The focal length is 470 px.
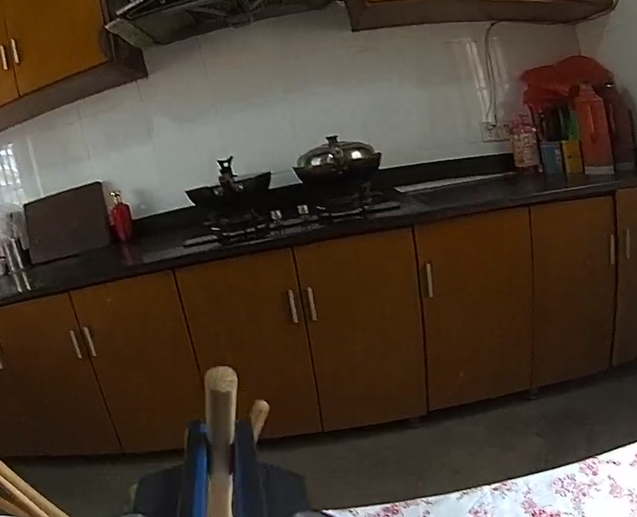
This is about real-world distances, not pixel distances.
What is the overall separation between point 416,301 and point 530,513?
1.060 metres

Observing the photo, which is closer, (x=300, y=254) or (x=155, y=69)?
(x=300, y=254)

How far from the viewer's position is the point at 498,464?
1.290 m

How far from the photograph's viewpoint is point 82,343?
1416 millimetres

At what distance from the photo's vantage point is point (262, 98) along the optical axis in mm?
1827

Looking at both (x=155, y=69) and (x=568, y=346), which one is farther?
(x=155, y=69)

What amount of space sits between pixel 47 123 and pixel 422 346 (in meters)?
1.784

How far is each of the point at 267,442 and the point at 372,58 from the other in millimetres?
1555

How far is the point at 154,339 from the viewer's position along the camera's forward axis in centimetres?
142.6

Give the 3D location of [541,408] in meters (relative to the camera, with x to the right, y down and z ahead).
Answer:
(0.839, 0.505, 1.523)

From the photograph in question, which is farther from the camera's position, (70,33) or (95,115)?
(95,115)

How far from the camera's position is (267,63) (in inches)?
70.83

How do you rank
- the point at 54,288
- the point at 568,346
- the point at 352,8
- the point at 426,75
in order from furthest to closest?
the point at 426,75 > the point at 352,8 > the point at 568,346 > the point at 54,288

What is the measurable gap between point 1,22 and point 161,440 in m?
1.726

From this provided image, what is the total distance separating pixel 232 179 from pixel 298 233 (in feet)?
0.987

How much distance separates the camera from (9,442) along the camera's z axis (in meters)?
1.496

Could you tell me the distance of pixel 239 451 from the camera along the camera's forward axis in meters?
0.098

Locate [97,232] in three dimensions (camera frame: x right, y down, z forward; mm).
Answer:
(-917, -125, 1825)

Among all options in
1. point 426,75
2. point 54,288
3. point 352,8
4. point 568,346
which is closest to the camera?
point 54,288

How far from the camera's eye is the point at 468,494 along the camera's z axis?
0.444 metres

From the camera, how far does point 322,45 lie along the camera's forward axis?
1.797 meters

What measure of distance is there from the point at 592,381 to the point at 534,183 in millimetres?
791

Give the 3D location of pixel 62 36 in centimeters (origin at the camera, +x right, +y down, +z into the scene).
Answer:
(-85.7, -83.8, 137.6)
